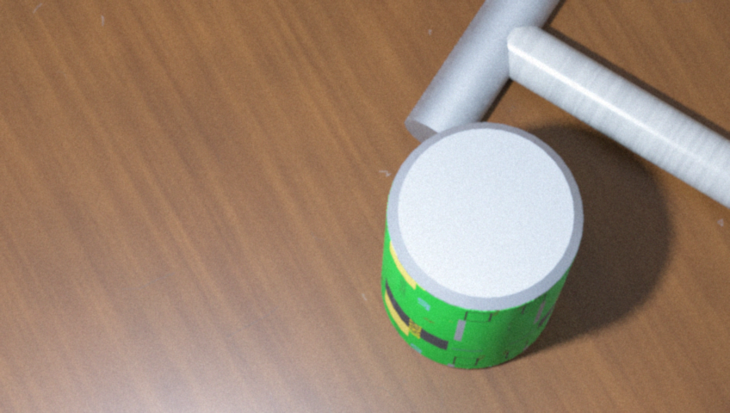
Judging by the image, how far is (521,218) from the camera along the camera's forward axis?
31.33 inches

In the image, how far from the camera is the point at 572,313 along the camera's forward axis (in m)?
0.899

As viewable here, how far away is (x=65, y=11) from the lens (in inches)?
36.79

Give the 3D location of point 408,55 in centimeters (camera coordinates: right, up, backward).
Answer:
(1.9, 6.6, -93.1)

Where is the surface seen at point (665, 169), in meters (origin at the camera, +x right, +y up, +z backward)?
(0.128, 0.016, -0.904)

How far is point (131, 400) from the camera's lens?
2.904ft

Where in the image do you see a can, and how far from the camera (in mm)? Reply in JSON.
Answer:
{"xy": [478, 243], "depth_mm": 793}

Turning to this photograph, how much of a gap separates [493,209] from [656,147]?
0.129 m

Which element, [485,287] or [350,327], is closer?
[485,287]

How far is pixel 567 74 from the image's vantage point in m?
0.903

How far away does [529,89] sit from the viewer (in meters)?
0.916

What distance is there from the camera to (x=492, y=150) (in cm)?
80.3

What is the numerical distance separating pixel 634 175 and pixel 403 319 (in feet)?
0.425

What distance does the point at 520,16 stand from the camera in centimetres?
91.0

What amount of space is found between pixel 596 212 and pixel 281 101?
14.4cm

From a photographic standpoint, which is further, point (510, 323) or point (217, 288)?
point (217, 288)

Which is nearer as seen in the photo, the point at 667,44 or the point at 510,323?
the point at 510,323
